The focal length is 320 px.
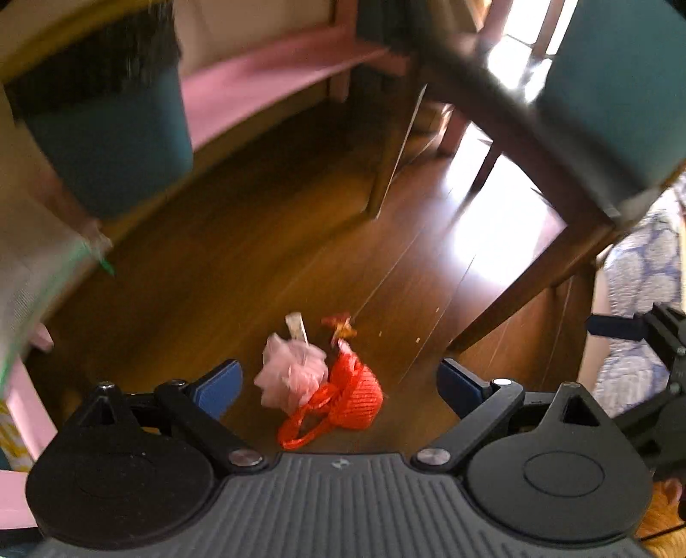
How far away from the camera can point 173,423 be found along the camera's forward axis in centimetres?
7.4

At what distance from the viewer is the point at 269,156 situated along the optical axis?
0.837 metres

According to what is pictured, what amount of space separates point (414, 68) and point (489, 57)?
0.121 m

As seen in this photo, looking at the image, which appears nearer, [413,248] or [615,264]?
[615,264]

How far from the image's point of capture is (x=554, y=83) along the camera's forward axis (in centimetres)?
24.0

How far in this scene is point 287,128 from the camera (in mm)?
910

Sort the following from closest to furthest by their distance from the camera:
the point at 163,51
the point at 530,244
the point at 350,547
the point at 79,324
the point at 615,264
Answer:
the point at 350,547 → the point at 163,51 → the point at 615,264 → the point at 79,324 → the point at 530,244

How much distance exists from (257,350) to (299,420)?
162 mm

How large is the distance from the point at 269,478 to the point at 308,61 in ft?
2.790

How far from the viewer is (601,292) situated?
1.561ft

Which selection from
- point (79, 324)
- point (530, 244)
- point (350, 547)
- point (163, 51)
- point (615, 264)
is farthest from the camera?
point (530, 244)

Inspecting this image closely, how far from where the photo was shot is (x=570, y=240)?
0.293m

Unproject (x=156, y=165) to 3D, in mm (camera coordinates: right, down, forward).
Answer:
(-249, -166, 359)

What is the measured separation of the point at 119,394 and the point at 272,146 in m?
0.910

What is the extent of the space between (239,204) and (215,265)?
18.0 cm

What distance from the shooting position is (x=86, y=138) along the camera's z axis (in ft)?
0.815

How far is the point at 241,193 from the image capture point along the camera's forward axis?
0.763 meters

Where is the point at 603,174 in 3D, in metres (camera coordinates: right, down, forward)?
(0.275, -0.118, 0.234)

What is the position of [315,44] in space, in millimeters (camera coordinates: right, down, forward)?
(-69, -676, 701)

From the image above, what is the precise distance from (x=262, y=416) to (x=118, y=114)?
51.5 centimetres

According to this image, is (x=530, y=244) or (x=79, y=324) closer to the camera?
(x=79, y=324)

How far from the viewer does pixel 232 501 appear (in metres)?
0.046

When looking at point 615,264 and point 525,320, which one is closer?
point 615,264
